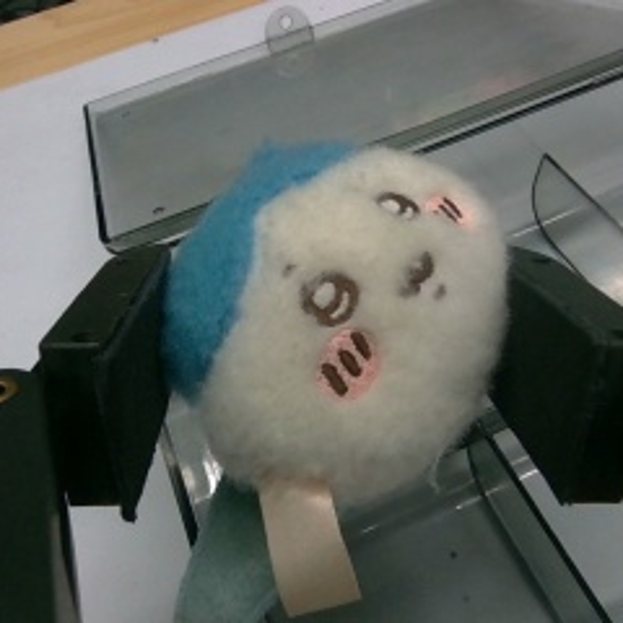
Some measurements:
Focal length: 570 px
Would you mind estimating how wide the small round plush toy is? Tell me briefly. Somewhere near 2.0 in.
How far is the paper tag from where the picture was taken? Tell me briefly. Roughly 3.0 in.
